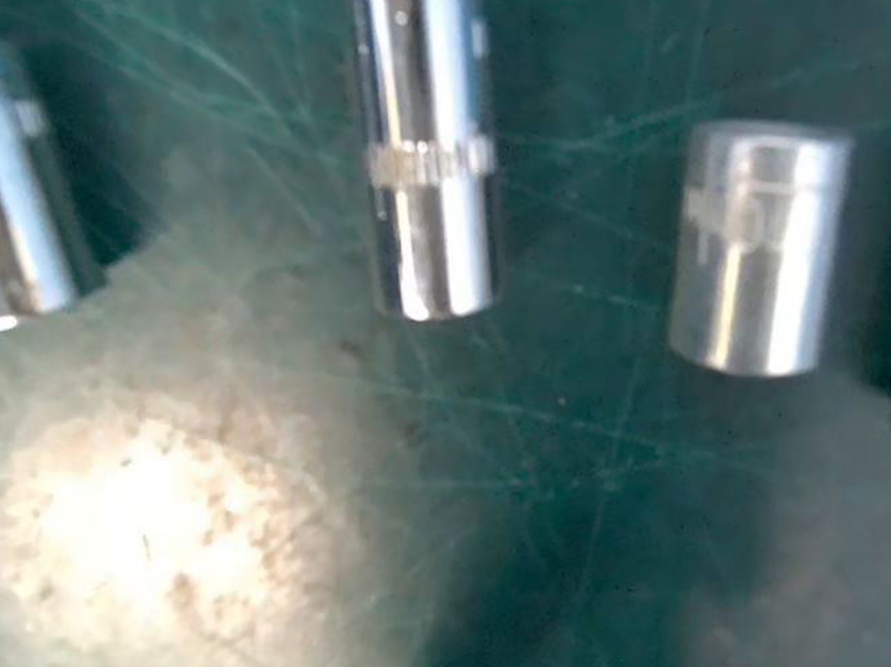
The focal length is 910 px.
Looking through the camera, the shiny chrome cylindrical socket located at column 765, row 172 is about 7.3 cm away.
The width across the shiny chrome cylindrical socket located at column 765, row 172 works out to 1.3 cm.
